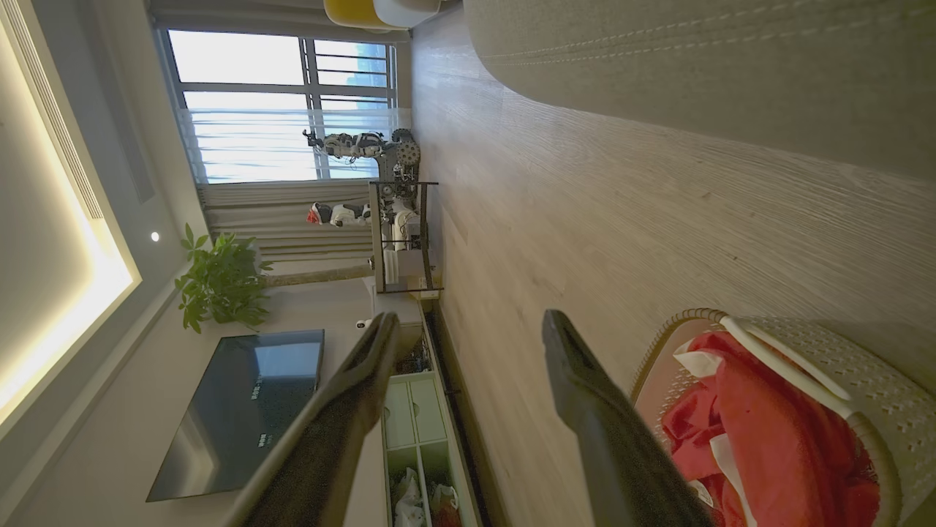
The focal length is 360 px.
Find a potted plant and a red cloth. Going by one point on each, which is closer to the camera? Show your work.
Potted plant: pixel (222, 284), depth ~ 325.9 cm
Red cloth: pixel (801, 456), depth ~ 28.6 cm
Comparison: 28.6 < 325.9
Closer to the camera: red cloth
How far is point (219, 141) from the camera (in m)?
3.460
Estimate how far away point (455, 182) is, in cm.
203.7
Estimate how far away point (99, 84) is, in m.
2.730
